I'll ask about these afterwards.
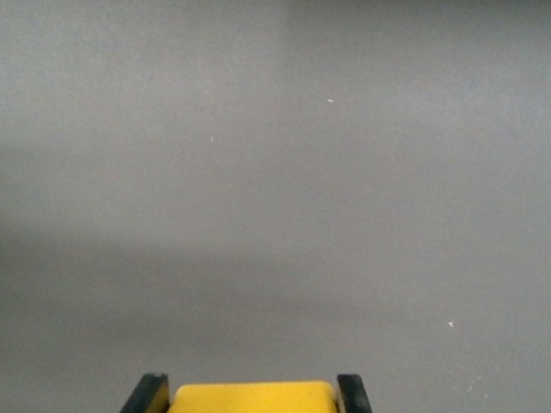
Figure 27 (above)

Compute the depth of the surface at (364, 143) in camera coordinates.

51.9 cm

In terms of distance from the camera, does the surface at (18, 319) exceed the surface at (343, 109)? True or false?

true

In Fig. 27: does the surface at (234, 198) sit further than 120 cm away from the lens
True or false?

false

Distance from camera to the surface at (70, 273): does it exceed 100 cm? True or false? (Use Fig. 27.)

false

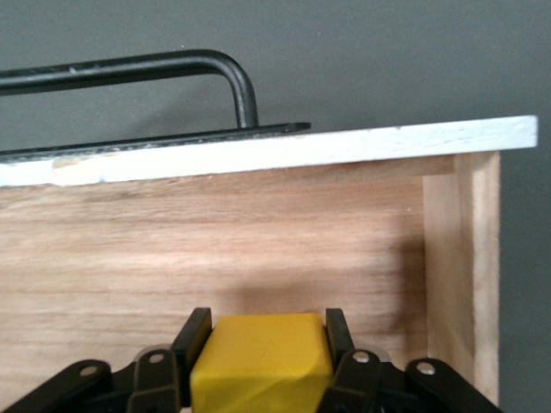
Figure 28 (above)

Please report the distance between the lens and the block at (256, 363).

12.1 cm

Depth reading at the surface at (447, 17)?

25.0 cm

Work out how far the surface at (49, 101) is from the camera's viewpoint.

27.9 cm

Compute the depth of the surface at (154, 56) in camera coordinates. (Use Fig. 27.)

54.4 cm

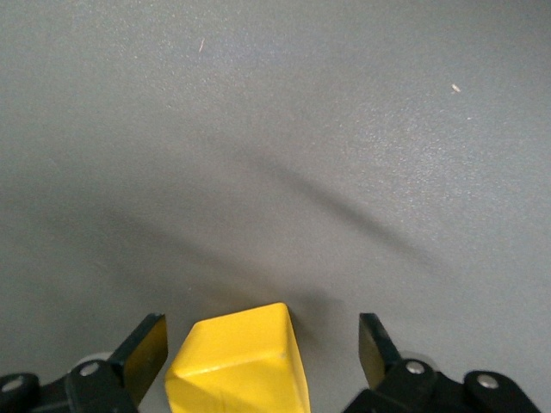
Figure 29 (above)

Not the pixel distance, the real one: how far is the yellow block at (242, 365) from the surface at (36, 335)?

12.4 cm

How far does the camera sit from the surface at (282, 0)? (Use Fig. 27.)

51.5 cm

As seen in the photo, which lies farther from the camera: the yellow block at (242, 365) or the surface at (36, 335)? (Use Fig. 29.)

the surface at (36, 335)

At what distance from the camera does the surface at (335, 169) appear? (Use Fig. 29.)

17.0 cm

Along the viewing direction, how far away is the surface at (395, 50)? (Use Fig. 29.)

16.7 cm

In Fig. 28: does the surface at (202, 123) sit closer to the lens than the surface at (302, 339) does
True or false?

false

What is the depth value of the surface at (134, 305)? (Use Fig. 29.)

17.3 cm

